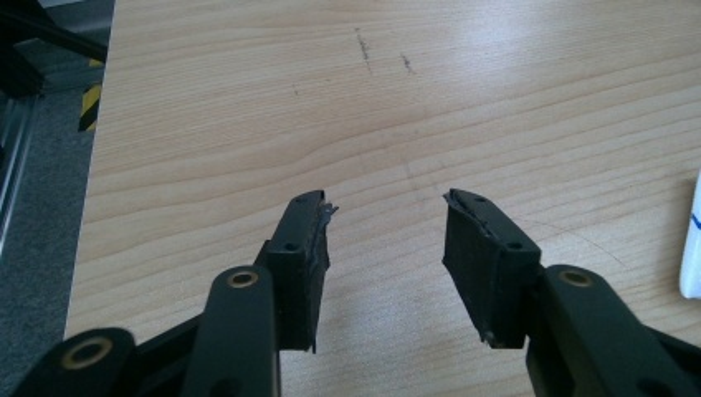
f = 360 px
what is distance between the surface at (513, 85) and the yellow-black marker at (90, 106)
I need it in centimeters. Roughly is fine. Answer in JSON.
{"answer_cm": 123}
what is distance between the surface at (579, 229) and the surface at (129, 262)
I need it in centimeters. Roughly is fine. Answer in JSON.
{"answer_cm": 19}
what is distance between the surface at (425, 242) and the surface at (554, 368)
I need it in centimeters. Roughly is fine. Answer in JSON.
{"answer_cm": 8}
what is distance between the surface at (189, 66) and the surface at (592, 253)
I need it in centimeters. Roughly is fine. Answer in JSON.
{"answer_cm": 22}
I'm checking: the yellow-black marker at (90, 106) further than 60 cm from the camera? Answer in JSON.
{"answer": true}
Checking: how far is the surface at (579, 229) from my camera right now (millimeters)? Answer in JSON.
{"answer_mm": 146}
